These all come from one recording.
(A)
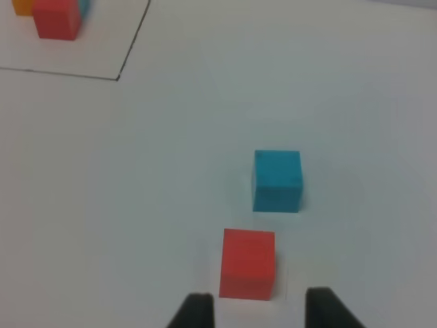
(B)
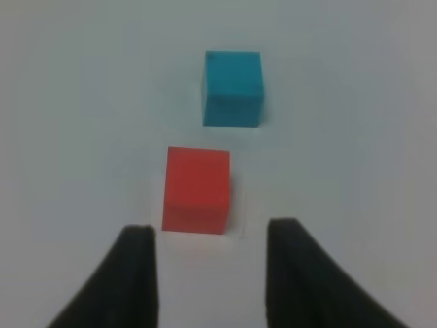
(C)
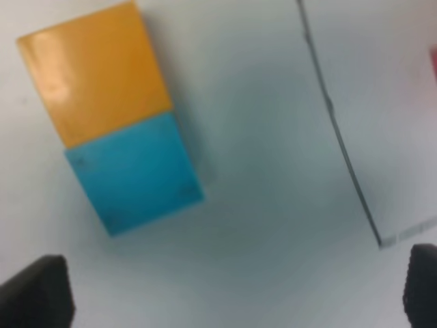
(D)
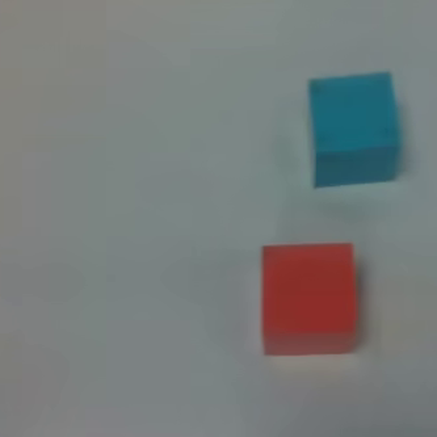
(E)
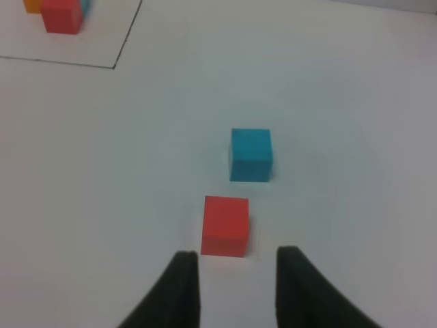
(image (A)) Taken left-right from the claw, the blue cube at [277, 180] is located 39 mm to the right.
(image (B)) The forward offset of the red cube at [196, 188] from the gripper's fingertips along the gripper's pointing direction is 214 mm.
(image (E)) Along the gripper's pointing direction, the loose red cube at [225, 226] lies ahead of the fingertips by 214 mm.
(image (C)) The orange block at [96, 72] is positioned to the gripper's left.
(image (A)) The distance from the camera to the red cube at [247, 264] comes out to 362 mm.
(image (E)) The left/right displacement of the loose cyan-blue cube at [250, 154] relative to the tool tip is 37 mm to the right.
